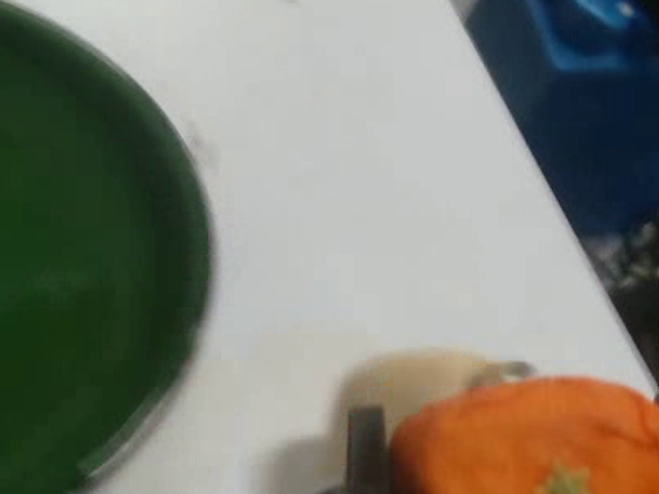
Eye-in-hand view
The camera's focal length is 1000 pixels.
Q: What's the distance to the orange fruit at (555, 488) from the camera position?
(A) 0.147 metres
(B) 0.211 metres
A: A
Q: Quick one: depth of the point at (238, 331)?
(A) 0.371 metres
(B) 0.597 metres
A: A
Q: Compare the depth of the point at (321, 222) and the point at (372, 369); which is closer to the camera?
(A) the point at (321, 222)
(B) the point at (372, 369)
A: B
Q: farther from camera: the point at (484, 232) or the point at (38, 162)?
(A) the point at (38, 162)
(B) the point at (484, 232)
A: B
